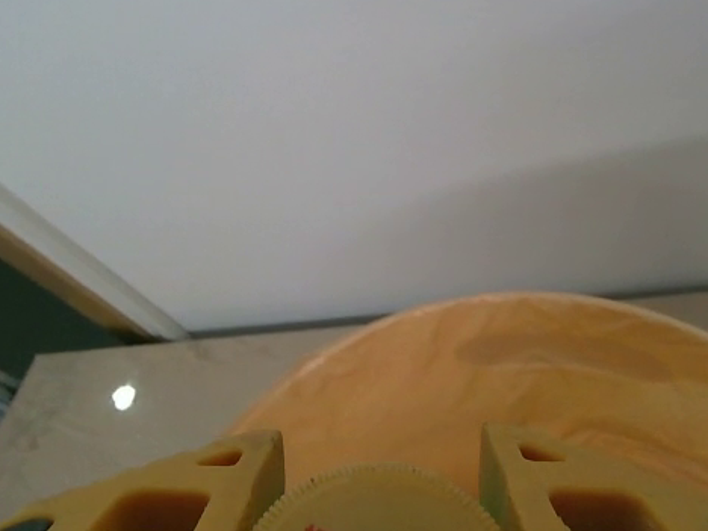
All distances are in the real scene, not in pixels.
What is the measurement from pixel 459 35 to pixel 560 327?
0.212m

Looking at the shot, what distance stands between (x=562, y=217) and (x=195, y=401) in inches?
18.02

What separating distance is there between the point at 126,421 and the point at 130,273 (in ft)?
0.587

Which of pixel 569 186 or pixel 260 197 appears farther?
pixel 260 197

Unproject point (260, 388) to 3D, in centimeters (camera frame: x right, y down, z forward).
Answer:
(-10.2, 13.4, 66.6)

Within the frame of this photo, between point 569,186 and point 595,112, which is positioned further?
point 569,186

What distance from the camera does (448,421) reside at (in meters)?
0.307

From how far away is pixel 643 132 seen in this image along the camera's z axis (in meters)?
0.395

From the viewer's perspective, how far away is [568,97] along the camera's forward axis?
385 mm

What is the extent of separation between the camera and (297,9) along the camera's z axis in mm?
372

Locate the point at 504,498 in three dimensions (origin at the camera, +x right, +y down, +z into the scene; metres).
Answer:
(0.018, 0.028, 0.072)

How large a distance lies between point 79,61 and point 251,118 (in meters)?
0.134

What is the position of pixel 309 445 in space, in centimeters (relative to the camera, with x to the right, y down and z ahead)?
(-2.0, 8.3, 28.1)

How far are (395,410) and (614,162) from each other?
258mm

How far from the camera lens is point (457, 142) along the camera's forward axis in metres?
0.438

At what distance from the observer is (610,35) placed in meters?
0.342

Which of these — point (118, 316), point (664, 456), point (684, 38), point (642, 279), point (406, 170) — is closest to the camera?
point (664, 456)

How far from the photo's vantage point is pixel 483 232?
517 mm

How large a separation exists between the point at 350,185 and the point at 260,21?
0.522 feet

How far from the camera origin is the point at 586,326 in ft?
0.747

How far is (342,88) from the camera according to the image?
0.417 meters

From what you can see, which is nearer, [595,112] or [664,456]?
[664,456]

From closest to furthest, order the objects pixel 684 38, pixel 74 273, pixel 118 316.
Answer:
pixel 684 38, pixel 74 273, pixel 118 316
